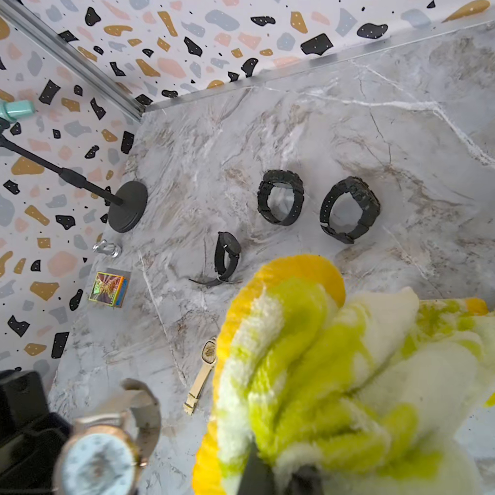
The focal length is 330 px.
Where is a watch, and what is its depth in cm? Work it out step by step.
Pixel: (103, 456)
Opposite edges: (66, 441), (144, 467)
Apparent span = sqrt((144 - 66)^2 + (467 - 441)^2) = 82 px
Real span: about 3.1 cm
Depth = focal length * real span / apparent span = 330 * 3.1 / 82 = 12.5 cm
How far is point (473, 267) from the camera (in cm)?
36.5
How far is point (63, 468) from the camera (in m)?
0.126
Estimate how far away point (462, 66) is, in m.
0.443
